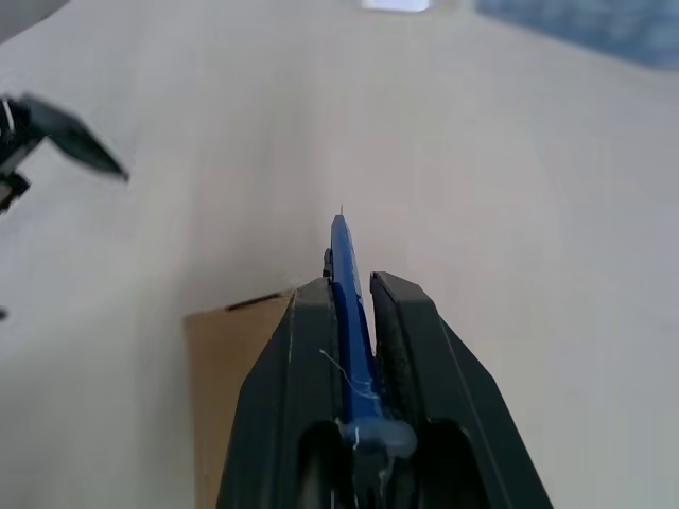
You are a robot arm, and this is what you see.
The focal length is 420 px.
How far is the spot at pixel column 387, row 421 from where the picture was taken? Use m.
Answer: approximately 0.061 m
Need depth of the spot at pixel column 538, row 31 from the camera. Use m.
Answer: approximately 0.458 m
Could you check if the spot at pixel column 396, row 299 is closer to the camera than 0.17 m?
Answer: yes
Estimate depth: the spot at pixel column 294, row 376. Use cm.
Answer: approximately 6.2 cm
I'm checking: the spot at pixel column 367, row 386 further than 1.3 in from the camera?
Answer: yes
